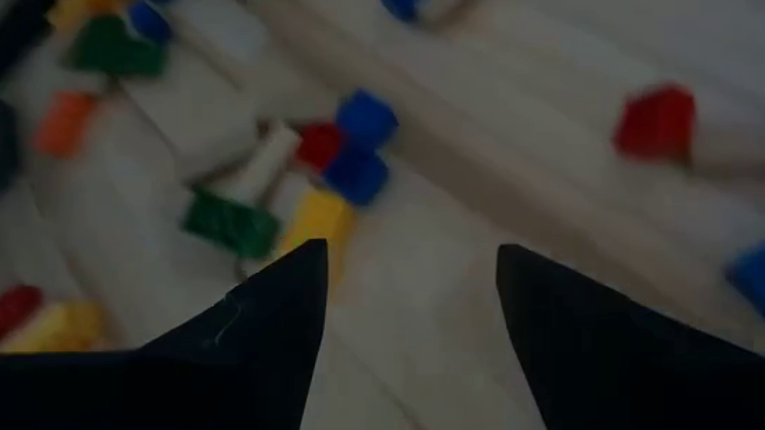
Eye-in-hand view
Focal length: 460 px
<question>width check, the small blue block near x=357, y=172 vs 5.6 cm: is it wider
Reply YES or NO.</question>
<answer>NO</answer>
<question>what depth is the small blue block near x=357, y=172 at</question>
<answer>29.9 cm</answer>
<question>What's the range from the camera to the small red block near x=654, y=129?</question>
<answer>23.7 cm</answer>
